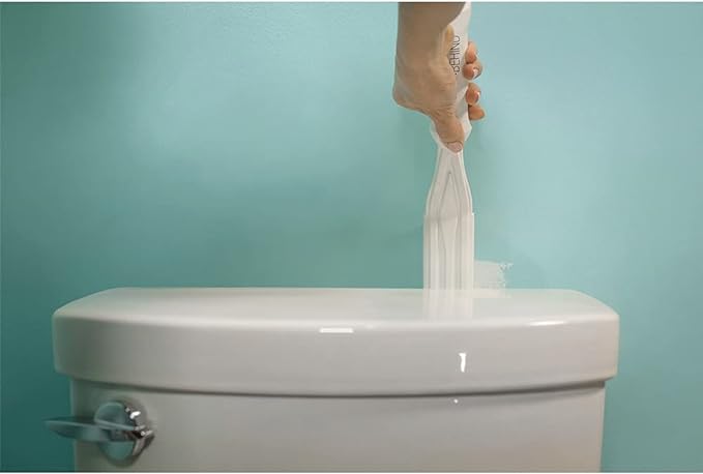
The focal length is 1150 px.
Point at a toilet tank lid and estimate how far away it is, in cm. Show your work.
Location: (334, 342)
Edge pixels: (57, 337), (616, 342)
Span in pixels = sqrt((616 - 57)**2 + (342 - 337)**2) = 559 px
Real span ~ 45.0 cm
Distance = focal length * real span / span in pixels = 1150 * 45.0 / 559 = 92.6 cm
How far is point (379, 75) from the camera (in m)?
1.243
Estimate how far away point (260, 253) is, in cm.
125.1
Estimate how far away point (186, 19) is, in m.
1.241
